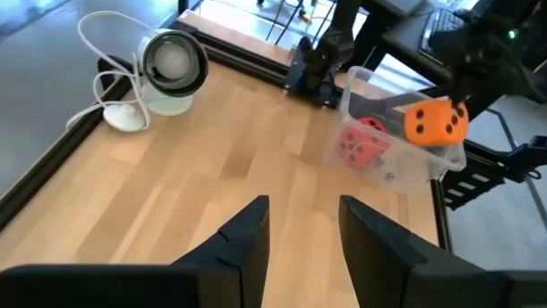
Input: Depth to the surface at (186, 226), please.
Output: 46.5 cm
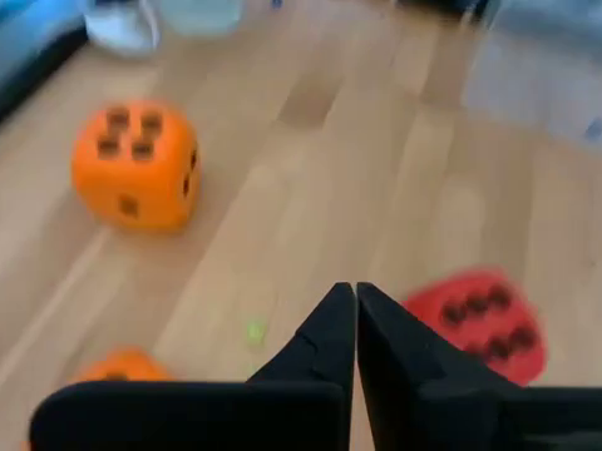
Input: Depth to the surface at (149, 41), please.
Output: 46.6 cm
